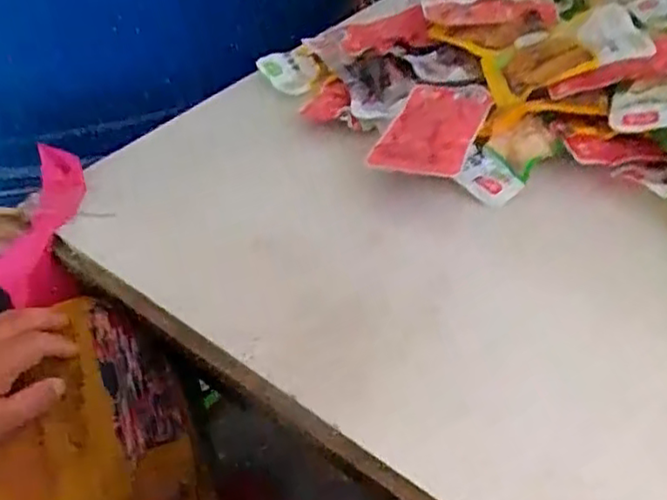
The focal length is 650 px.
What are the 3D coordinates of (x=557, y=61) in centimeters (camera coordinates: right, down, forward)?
(19.9, -16.7, 58.0)

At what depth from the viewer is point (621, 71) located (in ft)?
1.803

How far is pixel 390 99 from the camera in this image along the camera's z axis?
62.8 centimetres

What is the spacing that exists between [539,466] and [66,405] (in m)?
0.309

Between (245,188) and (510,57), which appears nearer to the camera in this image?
(510,57)

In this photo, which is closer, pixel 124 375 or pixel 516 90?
pixel 124 375

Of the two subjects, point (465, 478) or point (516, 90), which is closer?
point (465, 478)

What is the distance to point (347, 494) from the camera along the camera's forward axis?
2.651ft

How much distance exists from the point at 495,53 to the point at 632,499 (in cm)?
42.5

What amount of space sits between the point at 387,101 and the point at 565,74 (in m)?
0.161

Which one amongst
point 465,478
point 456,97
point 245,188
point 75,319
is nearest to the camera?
point 465,478

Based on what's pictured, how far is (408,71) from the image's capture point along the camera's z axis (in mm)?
666

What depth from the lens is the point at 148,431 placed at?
521 millimetres

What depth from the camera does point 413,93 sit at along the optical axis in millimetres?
621

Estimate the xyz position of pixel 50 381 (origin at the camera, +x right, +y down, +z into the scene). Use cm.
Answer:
(-19.3, 8.9, 44.5)

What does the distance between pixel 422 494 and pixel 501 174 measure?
11.02 inches

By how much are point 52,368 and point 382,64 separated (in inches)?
16.20

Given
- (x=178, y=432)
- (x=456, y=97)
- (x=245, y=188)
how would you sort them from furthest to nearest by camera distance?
(x=245, y=188) → (x=456, y=97) → (x=178, y=432)

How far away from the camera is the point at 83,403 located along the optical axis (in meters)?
0.460

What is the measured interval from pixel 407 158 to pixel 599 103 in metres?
0.170

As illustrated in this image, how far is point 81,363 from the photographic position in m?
0.471

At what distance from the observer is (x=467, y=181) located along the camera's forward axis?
20.82 inches

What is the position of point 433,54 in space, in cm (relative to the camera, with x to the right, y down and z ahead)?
(10.3, -20.1, 67.4)
